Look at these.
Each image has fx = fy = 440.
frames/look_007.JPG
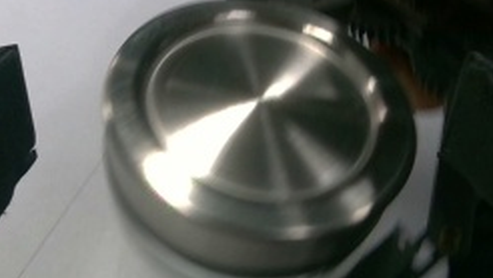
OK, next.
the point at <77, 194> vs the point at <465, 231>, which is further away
That would be the point at <77, 194>.
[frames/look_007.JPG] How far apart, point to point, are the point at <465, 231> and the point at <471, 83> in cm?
They're about 6.3 centimetres apart.
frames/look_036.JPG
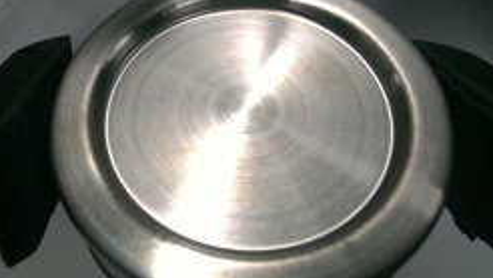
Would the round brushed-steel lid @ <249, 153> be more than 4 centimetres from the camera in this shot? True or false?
True
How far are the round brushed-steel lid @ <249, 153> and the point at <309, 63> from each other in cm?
~2.3 centimetres
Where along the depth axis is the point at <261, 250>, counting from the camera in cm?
I'd estimate 7.0 centimetres.
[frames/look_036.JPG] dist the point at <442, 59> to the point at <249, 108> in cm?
About 4.4 centimetres, straight-line.
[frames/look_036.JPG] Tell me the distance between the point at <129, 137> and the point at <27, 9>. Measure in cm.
They're about 17.0 centimetres apart.
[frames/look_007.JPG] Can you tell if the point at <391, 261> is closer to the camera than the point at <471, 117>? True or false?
False
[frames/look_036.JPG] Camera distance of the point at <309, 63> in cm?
Looks like 8.7 centimetres.
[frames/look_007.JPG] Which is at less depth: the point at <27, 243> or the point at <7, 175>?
The point at <7, 175> is closer to the camera.
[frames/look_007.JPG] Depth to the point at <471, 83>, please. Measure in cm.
Looks like 7.9 centimetres.
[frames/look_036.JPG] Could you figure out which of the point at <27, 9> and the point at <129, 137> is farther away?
The more distant is the point at <27, 9>.
